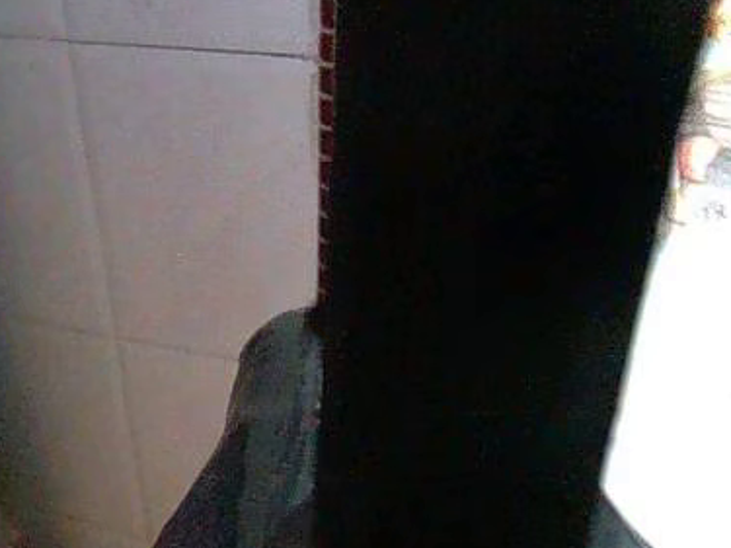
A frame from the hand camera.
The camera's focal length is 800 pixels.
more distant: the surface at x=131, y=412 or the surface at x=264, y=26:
the surface at x=131, y=412
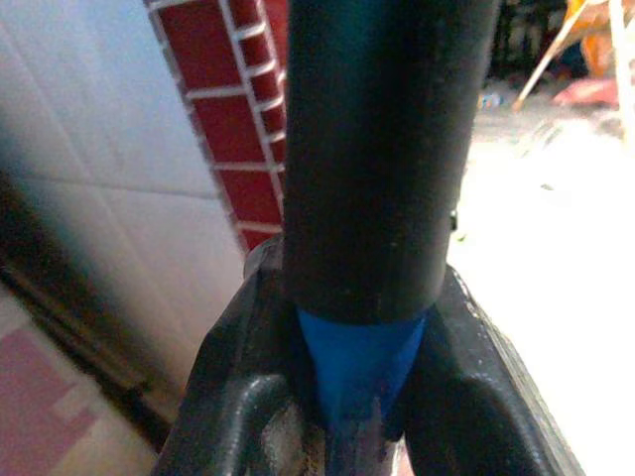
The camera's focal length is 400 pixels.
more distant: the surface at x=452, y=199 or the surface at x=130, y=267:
the surface at x=130, y=267
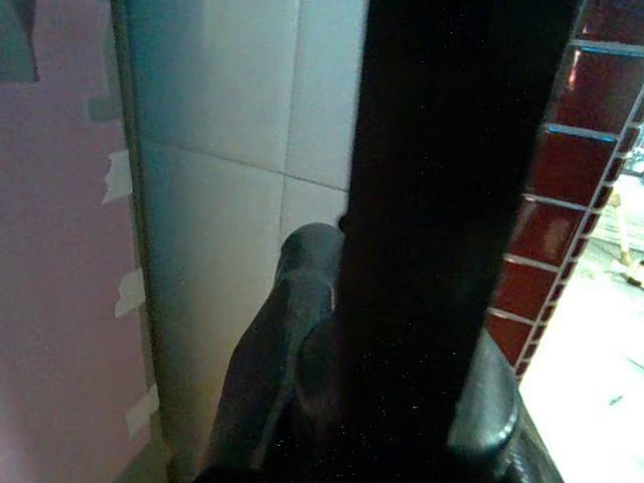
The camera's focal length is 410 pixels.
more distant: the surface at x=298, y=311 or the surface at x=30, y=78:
the surface at x=30, y=78
